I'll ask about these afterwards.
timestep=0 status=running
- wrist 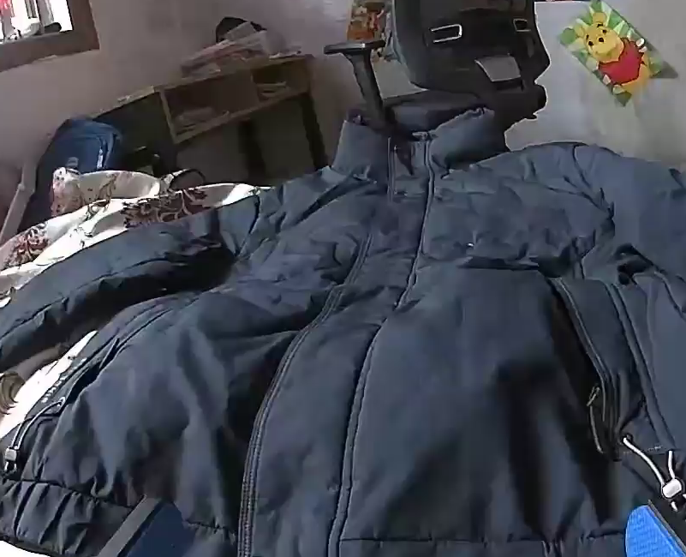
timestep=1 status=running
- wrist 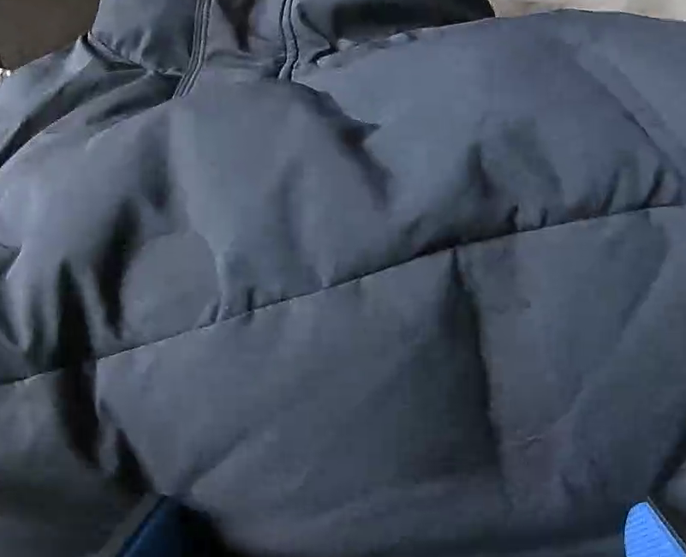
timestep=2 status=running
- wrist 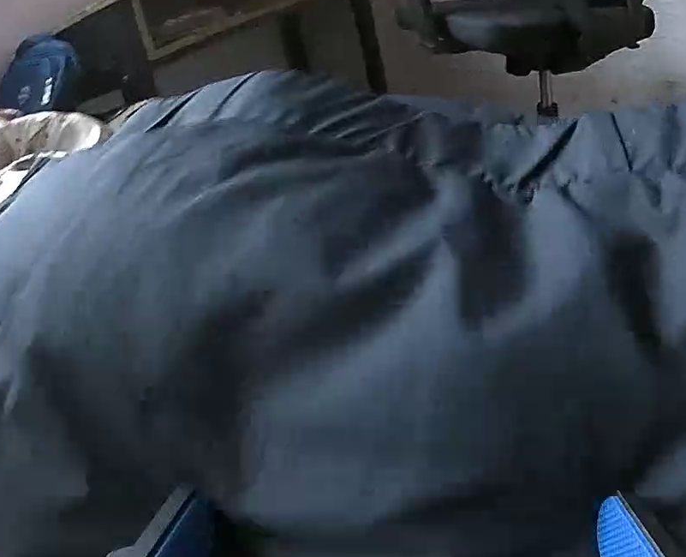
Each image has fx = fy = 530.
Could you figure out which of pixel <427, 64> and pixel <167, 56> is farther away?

pixel <427, 64>

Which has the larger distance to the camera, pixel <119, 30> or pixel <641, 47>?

pixel <641, 47>

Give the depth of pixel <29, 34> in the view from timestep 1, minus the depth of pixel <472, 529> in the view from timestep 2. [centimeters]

105.6

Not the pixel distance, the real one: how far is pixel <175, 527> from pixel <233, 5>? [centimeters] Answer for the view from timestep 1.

27.1

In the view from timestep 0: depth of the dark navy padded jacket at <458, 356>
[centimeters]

28.3

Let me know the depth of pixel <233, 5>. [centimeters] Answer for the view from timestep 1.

27.0

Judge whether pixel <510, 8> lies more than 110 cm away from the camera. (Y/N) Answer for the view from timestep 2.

N

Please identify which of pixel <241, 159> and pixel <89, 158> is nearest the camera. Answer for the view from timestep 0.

pixel <89, 158>

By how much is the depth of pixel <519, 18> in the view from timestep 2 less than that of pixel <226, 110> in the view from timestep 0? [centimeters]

66.0

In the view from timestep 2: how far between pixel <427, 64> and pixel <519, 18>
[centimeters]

97.3

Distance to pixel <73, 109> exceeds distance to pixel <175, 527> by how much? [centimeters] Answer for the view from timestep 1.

14.7

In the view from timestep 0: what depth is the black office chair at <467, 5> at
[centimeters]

114.0

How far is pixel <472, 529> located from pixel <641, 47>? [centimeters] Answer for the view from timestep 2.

174.5

